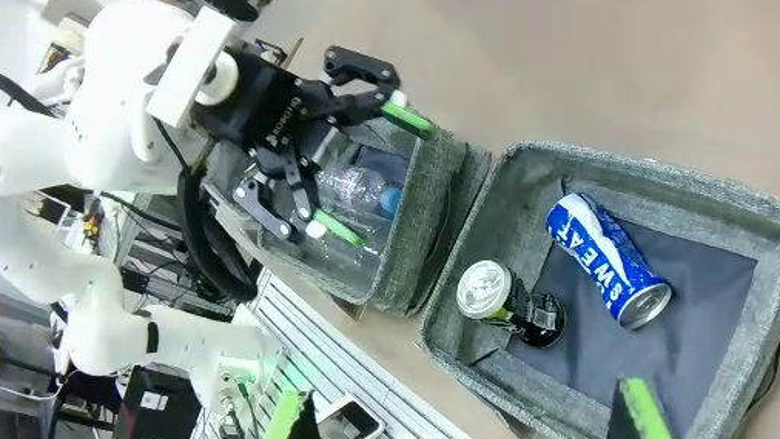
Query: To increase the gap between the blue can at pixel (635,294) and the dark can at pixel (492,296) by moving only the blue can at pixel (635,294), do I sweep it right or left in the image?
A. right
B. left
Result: A
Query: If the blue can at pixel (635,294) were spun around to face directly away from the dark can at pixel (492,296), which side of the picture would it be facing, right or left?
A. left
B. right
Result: B
